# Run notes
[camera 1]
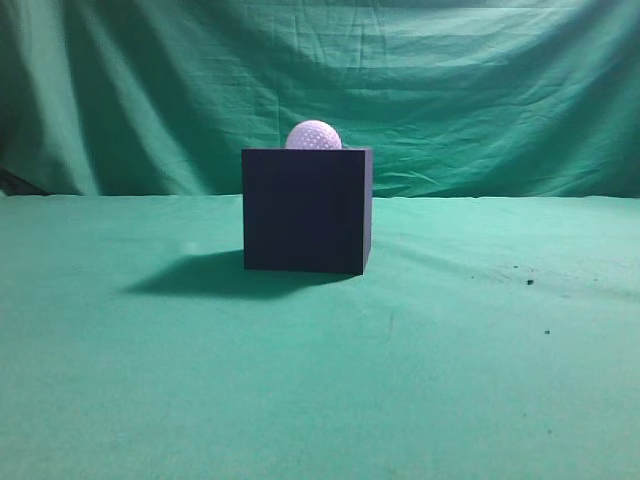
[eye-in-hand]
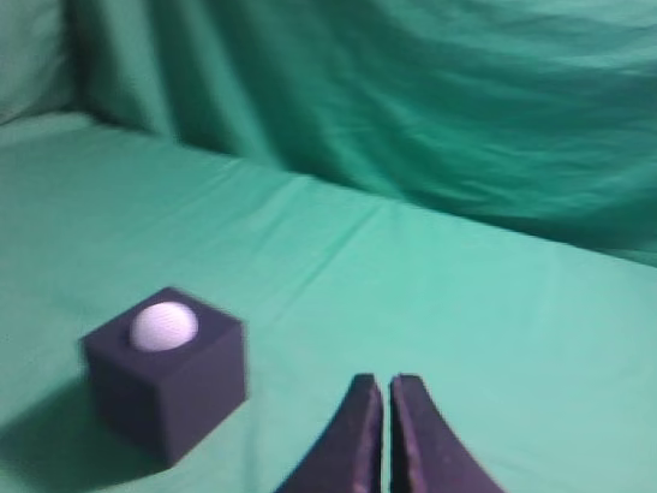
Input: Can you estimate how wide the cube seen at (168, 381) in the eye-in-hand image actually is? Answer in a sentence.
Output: In reality, the cube seen at (168, 381) in the eye-in-hand image is 0.117 metres wide.
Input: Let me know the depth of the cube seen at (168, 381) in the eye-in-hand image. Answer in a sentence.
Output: The range from the camera to the cube seen at (168, 381) in the eye-in-hand image is 0.389 metres.
